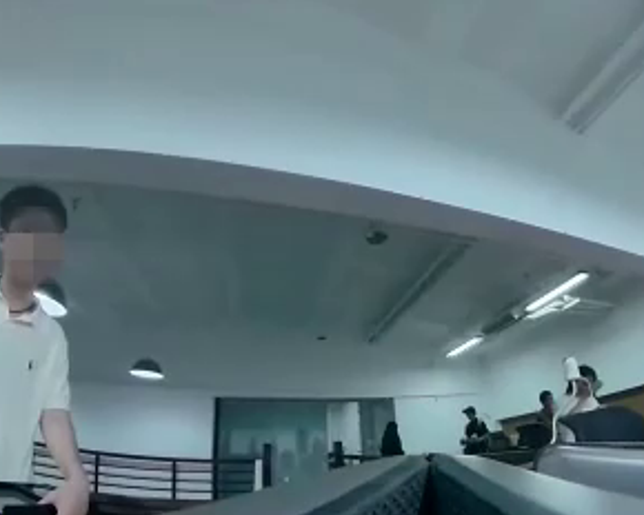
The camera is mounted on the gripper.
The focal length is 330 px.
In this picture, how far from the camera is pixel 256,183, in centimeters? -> 160.7
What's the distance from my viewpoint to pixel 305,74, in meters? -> 1.985
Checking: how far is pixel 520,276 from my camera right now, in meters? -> 4.689
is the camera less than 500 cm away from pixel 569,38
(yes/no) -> yes
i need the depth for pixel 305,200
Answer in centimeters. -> 169.1
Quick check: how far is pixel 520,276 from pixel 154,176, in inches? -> 198.4
